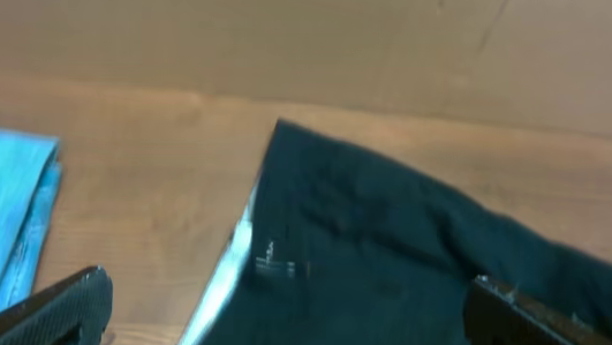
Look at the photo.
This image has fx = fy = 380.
1. Right or left: which way to slide the gripper toward the black cloth at (387, 240)?
My answer: right.
2. How far past the fingertips, in the pointing direction, is the black cloth at (387, 240)?
The black cloth at (387, 240): 28.1 cm.
